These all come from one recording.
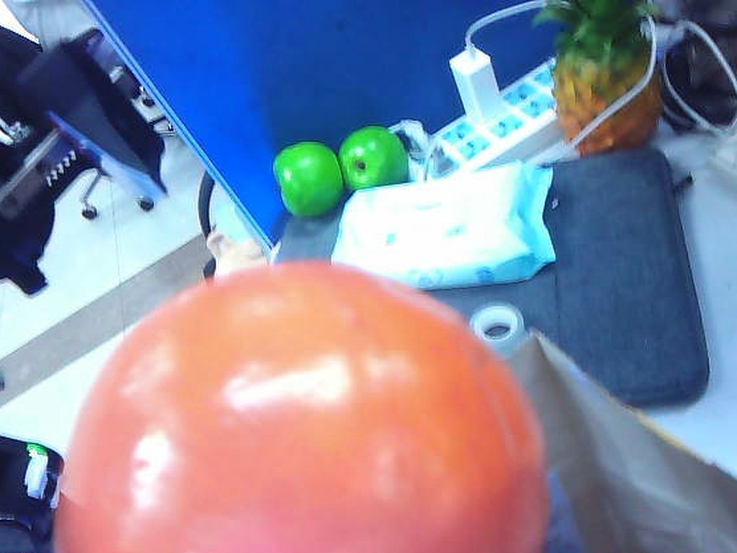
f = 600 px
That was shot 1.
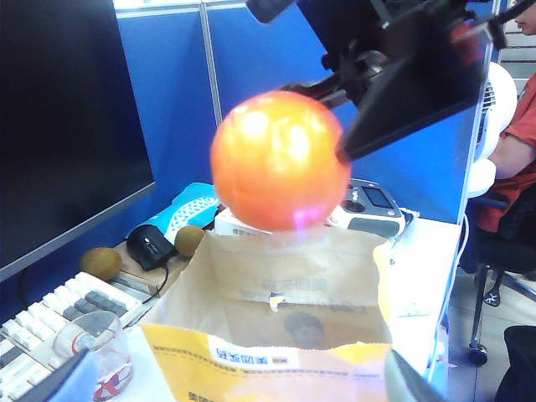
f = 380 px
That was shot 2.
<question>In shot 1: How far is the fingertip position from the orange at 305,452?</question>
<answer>Approx. 3.7 cm.</answer>
